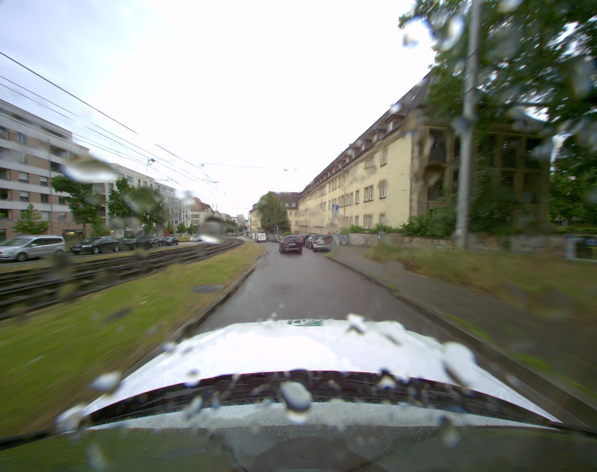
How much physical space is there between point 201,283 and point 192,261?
6.11 meters

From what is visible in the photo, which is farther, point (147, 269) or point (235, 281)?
point (147, 269)

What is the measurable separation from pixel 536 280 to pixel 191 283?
27.5 feet

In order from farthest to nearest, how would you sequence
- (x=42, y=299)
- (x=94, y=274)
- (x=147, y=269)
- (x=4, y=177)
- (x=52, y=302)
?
1. (x=4, y=177)
2. (x=147, y=269)
3. (x=94, y=274)
4. (x=42, y=299)
5. (x=52, y=302)

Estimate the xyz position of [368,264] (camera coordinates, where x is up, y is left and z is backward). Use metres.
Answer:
(-1.22, -2.71, -9.22)

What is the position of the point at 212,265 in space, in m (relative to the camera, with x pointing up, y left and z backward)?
(-1.32, 3.95, -9.77)

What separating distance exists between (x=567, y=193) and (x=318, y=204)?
51795 millimetres

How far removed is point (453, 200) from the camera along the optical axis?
21230mm

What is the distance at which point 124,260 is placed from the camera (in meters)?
14.5

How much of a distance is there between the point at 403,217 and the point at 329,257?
13034 mm

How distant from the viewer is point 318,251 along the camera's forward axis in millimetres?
18965

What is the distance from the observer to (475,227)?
1262cm

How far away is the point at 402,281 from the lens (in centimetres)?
610

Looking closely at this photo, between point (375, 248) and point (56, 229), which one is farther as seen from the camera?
point (56, 229)

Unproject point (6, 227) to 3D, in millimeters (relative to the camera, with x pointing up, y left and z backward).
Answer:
(1060, 42649, -32198)

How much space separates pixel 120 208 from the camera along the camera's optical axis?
2947cm

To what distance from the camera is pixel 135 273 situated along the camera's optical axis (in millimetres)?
8345

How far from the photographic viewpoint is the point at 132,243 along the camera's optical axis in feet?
85.4

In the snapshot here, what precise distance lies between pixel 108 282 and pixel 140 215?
2922 cm

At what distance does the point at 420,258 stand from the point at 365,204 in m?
24.4

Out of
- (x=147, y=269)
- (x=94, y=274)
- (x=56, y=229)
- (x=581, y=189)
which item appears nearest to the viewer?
(x=94, y=274)

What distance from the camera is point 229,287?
20.1 ft

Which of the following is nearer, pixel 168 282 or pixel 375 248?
pixel 168 282
